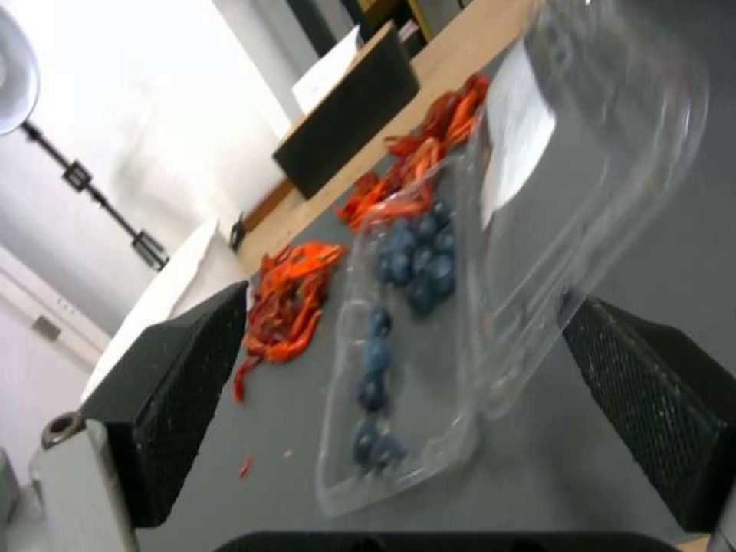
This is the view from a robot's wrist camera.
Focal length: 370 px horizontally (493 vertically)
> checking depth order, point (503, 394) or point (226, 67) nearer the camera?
Point (503, 394).
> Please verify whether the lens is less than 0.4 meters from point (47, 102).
No.
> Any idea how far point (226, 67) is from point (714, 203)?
0.708 meters.
